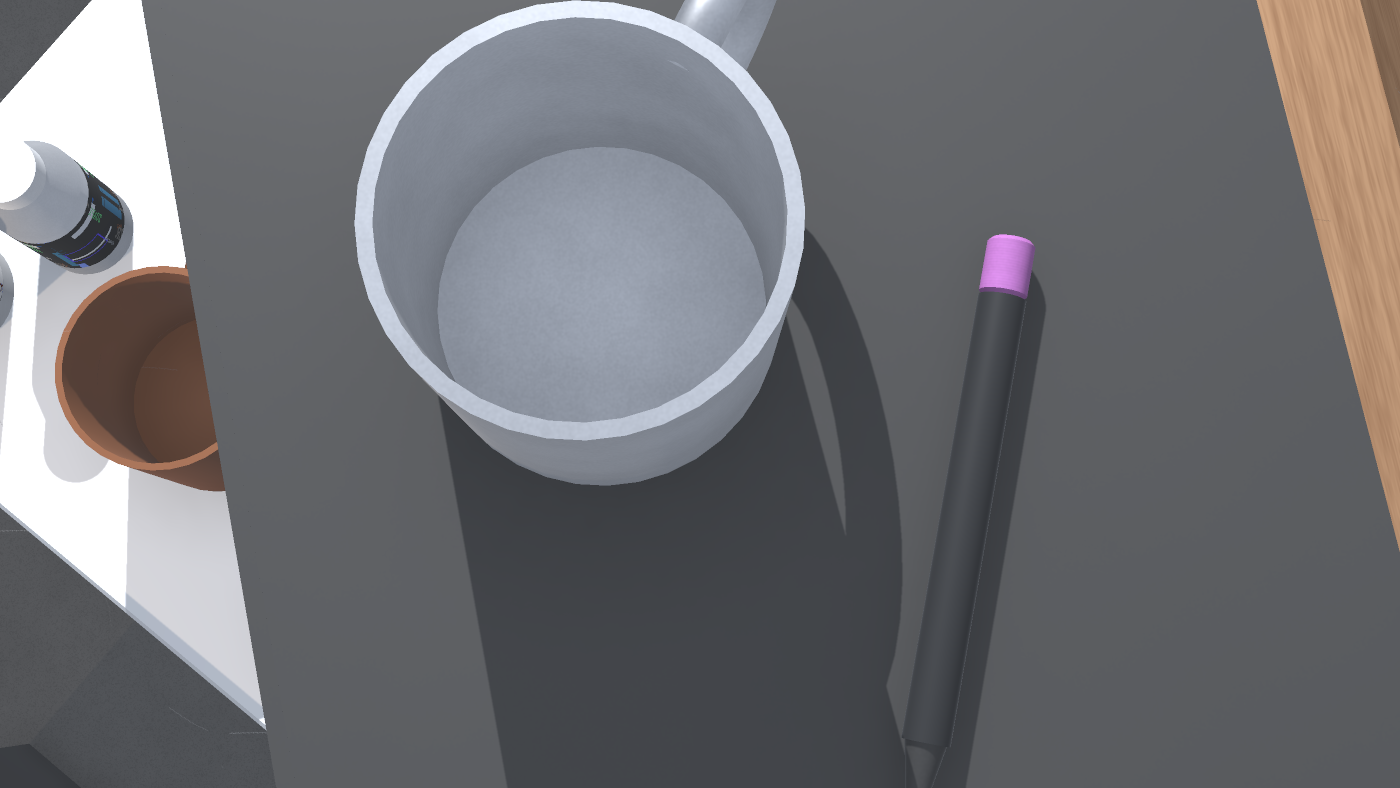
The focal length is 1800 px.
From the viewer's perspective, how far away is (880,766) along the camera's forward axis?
37.6cm

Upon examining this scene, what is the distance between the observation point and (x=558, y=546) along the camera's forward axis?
381 mm

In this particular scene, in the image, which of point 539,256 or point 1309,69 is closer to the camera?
point 539,256

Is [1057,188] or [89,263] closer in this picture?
[1057,188]

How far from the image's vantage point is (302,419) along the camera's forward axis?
385 millimetres

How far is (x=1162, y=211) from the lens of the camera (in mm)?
393

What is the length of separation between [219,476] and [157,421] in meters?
0.073

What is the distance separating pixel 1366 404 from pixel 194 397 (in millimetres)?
553

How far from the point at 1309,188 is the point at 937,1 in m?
0.208

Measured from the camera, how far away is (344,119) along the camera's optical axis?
0.394 m

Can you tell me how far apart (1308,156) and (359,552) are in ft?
1.086

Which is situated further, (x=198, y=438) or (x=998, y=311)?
(x=198, y=438)

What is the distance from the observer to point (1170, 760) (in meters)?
0.376

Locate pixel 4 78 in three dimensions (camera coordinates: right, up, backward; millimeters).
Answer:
(-722, 328, -1872)

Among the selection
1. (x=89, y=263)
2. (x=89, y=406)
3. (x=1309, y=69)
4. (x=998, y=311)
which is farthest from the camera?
(x=89, y=263)

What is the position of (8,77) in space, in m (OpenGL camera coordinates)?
(-0.718, 0.329, -1.872)

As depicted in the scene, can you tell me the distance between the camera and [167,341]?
87.6 cm

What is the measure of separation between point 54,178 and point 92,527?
0.575 feet

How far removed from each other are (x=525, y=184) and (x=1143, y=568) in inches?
6.11

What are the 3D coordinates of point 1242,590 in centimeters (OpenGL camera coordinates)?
(11.5, -4.2, -38.1)

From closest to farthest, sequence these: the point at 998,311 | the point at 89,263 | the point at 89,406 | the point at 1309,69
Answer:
the point at 998,311, the point at 1309,69, the point at 89,406, the point at 89,263

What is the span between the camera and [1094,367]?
388 mm

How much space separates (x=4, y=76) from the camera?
6.142 ft
